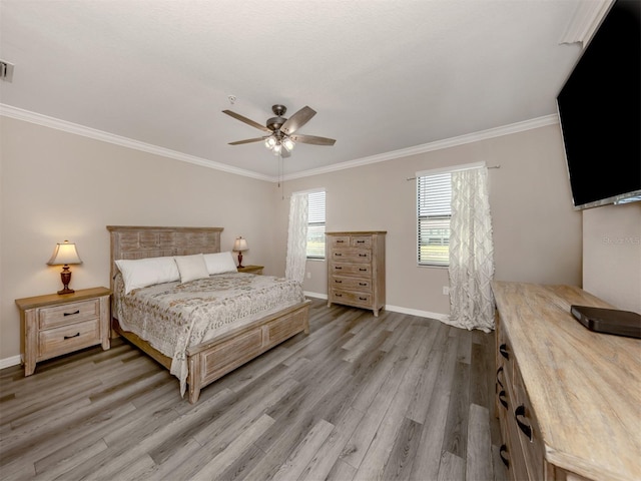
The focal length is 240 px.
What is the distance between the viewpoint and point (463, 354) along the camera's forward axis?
2.60 m

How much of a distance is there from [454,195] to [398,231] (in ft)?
3.19

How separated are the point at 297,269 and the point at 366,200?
204 cm

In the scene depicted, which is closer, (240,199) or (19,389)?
(19,389)

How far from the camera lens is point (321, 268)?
4.97 meters

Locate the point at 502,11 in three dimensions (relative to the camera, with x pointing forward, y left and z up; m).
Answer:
(1.49, -1.14, 1.44)

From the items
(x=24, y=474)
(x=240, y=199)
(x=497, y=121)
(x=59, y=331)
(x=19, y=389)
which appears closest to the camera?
(x=24, y=474)

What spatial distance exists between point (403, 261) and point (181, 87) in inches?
142

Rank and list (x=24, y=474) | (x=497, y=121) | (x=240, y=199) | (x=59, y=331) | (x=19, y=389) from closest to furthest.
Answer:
(x=24, y=474), (x=19, y=389), (x=59, y=331), (x=497, y=121), (x=240, y=199)

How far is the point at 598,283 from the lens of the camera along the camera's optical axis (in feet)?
5.38

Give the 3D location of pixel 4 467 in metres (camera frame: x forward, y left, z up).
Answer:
(1.40, 1.87, -1.34)

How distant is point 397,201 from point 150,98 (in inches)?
137

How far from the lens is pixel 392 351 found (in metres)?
2.70

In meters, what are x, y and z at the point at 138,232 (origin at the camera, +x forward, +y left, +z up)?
(3.40, 2.62, 0.11)

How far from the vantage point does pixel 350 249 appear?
13.3 feet

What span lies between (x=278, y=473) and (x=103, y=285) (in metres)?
3.27

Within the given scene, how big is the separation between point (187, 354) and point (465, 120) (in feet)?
12.6

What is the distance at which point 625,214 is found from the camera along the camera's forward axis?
4.53 ft

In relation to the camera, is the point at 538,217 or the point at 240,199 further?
the point at 240,199

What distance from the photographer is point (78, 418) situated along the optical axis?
5.78 ft

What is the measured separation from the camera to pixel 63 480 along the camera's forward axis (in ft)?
4.35

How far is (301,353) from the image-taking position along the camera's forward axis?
269 cm

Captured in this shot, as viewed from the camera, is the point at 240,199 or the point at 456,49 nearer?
the point at 456,49
